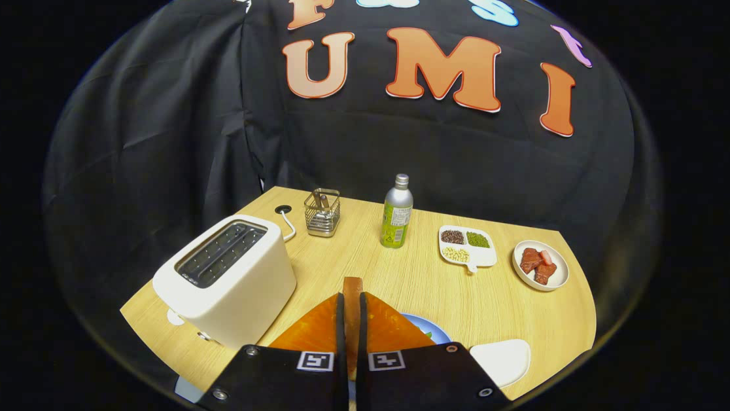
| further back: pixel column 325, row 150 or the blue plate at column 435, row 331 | Pixel column 325, row 150 |
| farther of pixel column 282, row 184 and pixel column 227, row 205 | Pixel column 282, row 184 |
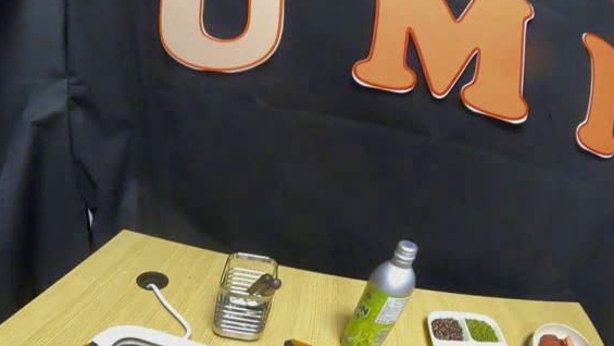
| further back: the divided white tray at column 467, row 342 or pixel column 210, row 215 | Pixel column 210, row 215 |
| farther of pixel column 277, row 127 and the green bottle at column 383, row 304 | Pixel column 277, row 127 |
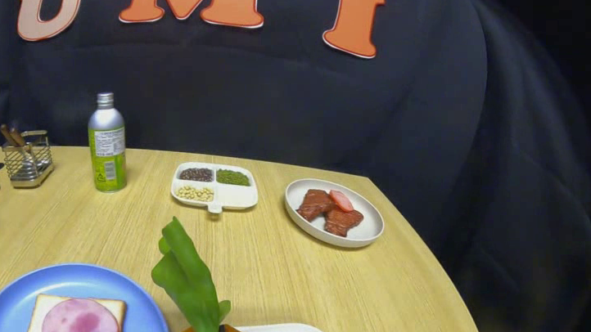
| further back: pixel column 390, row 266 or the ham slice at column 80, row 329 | Pixel column 390, row 266 |
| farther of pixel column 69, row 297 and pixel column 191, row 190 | Pixel column 191, row 190 |
